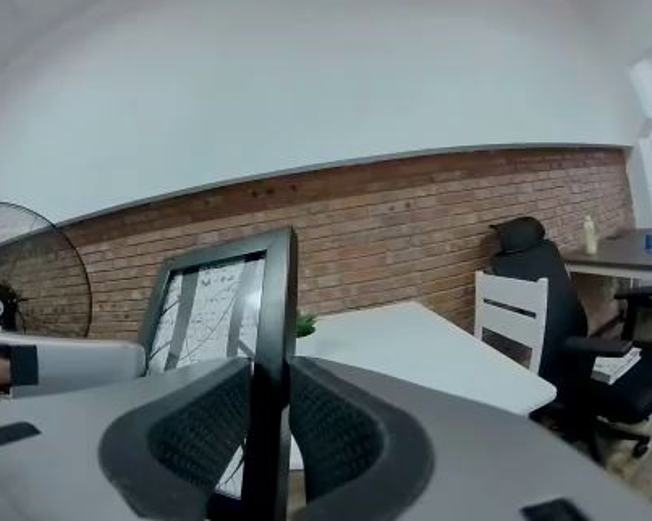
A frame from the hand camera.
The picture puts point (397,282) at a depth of 121.5 centimetres.
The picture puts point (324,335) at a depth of 93.9 centimetres.
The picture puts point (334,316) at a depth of 115.6 centimetres.
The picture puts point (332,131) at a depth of 100.6 centimetres.
